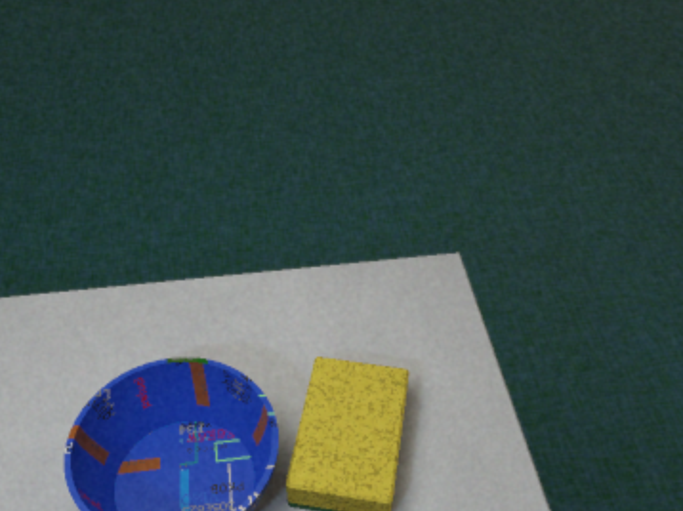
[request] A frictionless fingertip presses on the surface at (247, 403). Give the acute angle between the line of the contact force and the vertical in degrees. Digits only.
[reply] 76
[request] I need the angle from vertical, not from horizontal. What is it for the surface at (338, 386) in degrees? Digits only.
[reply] 90
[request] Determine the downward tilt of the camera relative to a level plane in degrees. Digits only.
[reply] 45
